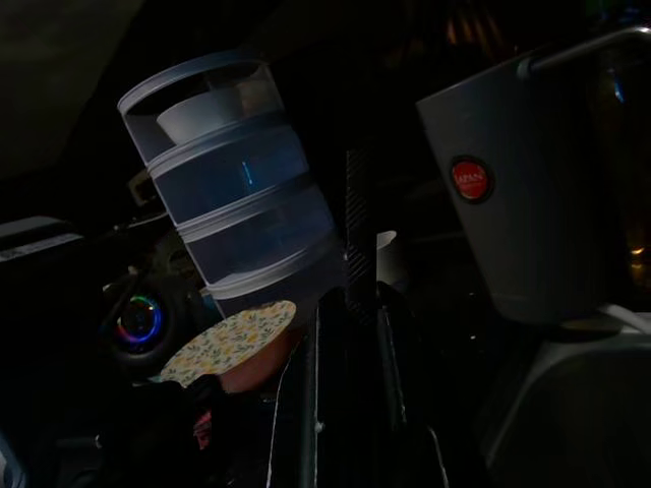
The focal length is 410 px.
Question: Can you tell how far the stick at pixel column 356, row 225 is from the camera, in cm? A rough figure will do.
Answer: 9 centimeters

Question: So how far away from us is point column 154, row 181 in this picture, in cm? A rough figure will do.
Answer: 61 centimeters

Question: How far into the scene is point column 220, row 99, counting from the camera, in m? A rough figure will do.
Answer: 0.57 meters

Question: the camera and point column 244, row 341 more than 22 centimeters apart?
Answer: Yes

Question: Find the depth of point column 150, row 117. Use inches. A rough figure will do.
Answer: 23 inches

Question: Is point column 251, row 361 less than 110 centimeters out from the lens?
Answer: Yes

